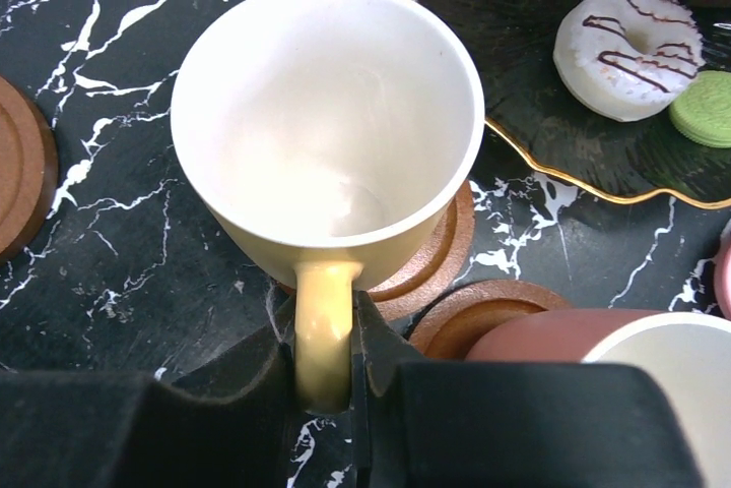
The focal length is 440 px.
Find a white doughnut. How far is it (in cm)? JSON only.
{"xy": [629, 61], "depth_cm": 20.4}
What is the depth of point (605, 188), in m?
0.22
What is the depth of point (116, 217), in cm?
21.5
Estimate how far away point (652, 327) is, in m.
0.12
